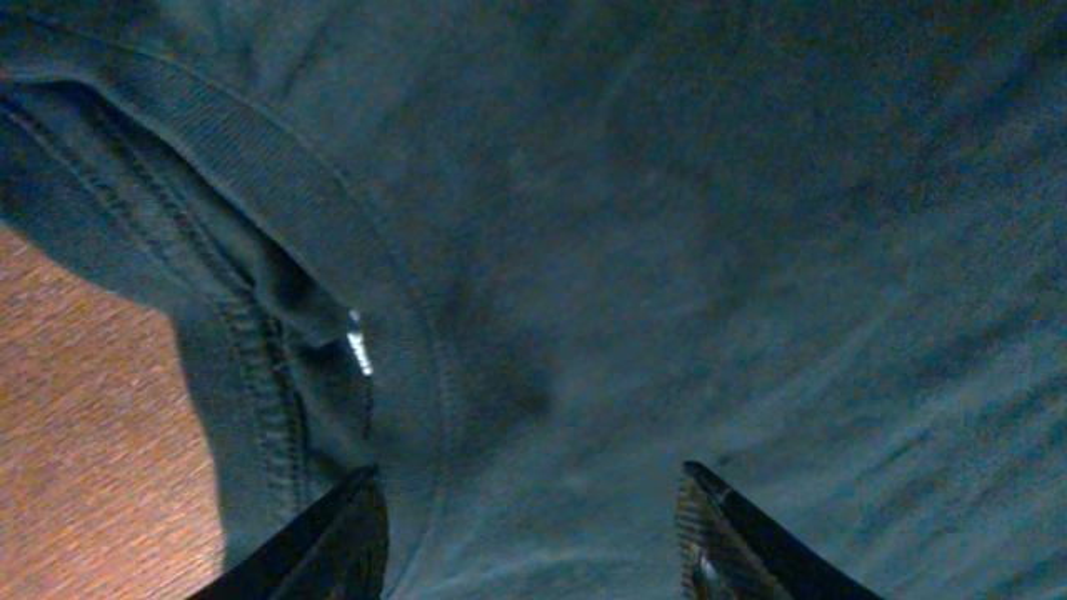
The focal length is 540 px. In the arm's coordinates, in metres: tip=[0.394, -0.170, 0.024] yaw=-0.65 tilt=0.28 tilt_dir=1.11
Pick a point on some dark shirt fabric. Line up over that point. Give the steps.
Dark shirt fabric: at (679, 224)
Where the gripper would land: (538, 419)
Gap right in the image ≈ 0.031 m
Gap up in the image ≈ 0.046 m
Image right, in the arm's axes = (cos(yaw), sin(yaw)) = (cos(-0.65), sin(-0.65)) = (0.796, -0.605)
Image up, in the arm's axes = (-sin(yaw), cos(yaw)) = (0.605, 0.796)
Move = gap right * image right + gap up * image up = 0.031 * (0.796, -0.605) + 0.046 * (0.605, 0.796) = (0.053, 0.018) m
New position = tip + move = (0.394, -0.170) + (0.053, 0.018) = (0.447, -0.152) m
Distance to move = sqrt(0.053^2 + 0.018^2) = 0.056 m
Lined up already (within 0.02 m)? 0.056 >= 0.02, so no
